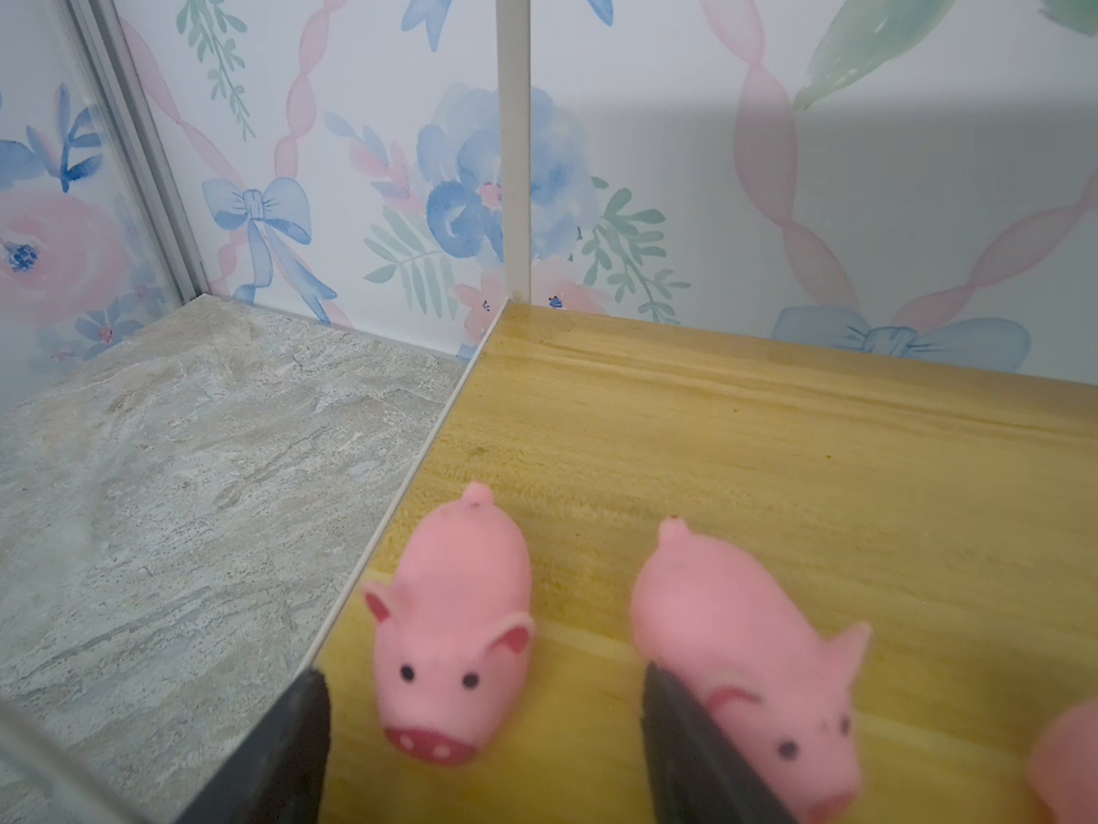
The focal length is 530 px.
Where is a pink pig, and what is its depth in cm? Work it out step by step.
Position in the image: (455, 635)
Edge pixels: (376, 634), (529, 616)
Span in the image = sqrt((529 - 376)^2 + (634 - 616)^2) = 154 px
Real span: about 2.8 cm
Depth = focal length * real span / span in the image = 530 * 2.8 / 154 = 9.6 cm
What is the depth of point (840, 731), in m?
0.08
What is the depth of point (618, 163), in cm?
38.3
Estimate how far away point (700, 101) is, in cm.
34.2
